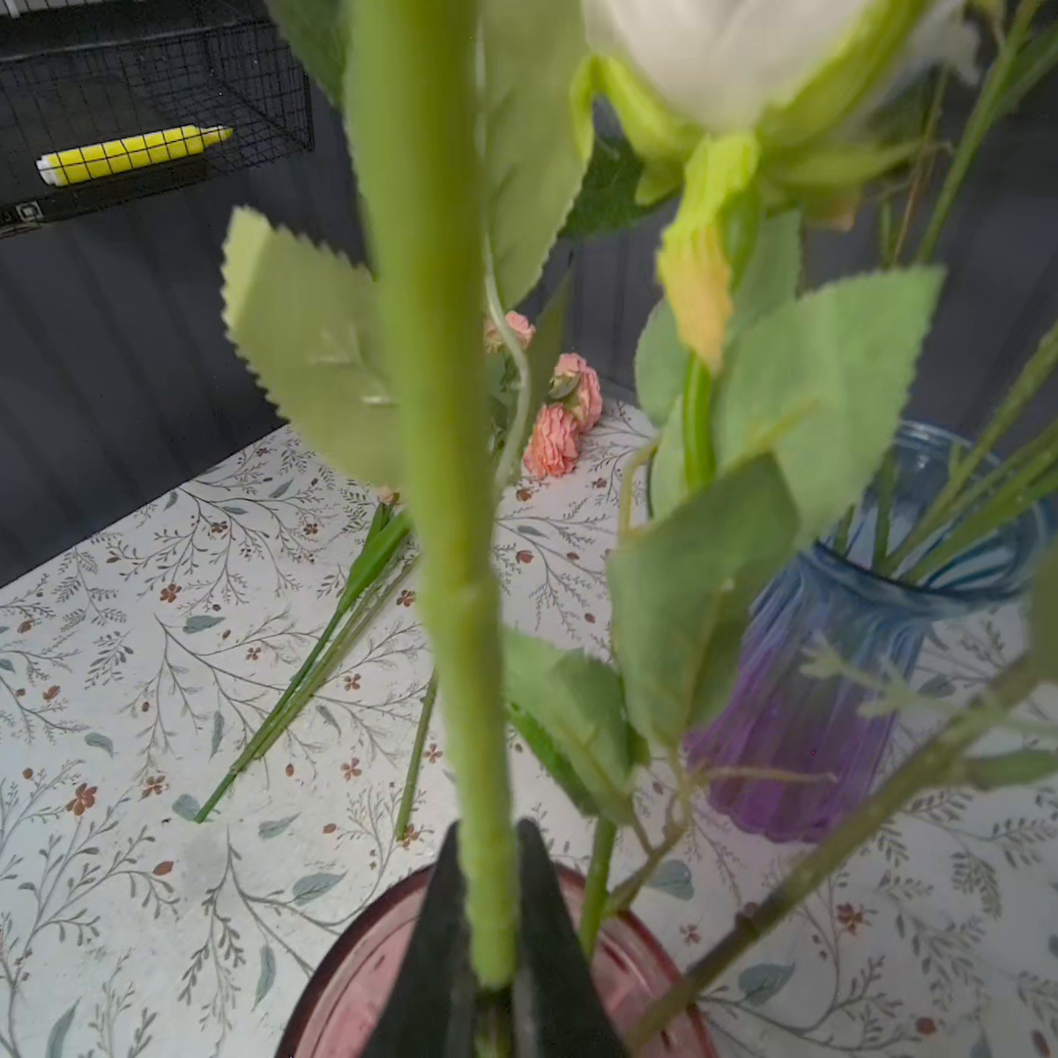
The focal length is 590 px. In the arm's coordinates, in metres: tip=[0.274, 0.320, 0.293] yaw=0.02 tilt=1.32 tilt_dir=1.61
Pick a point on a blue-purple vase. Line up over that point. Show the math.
Blue-purple vase: pixel (825, 697)
Where the gripper would land: (489, 854)
Offset right in the image ≈ 0.145 m
Offset up in the image ≈ 0.114 m
Image right, in the arm's axes = (cos(yaw), sin(yaw)) = (cos(0.02), sin(0.02)) = (1.000, 0.020)
Image up, in the arm's axes = (-sin(yaw), cos(yaw)) = (-0.020, 1.000)
Move = offset right × image right + offset up × image up = 0.145 × (1.000, 0.020) + 0.114 × (-0.020, 1.000) = (0.143, 0.117) m
Target = tip + move = (0.274, 0.320) + (0.143, 0.117) = (0.417, 0.437) m
Length of the move = √(0.143² + 0.117²) = 0.185 m
Lined up to begin with (within 0.02 m)? 0.185 ≥ 0.02, so no
